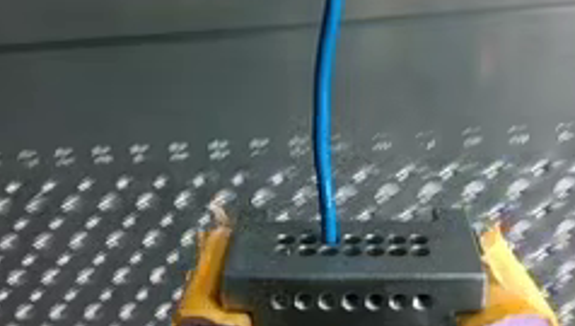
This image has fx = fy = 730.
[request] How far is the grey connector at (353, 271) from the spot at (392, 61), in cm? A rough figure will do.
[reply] Straight line: 22 centimeters.
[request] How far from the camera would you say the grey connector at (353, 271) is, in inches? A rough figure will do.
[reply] Somewhere near 4 inches.
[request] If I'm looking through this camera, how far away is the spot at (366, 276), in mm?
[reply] It's roughly 111 millimeters from the lens.
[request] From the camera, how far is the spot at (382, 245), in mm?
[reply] 120 millimeters.
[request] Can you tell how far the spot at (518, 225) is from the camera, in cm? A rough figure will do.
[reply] 33 centimeters or so.
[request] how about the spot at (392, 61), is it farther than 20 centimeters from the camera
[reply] Yes
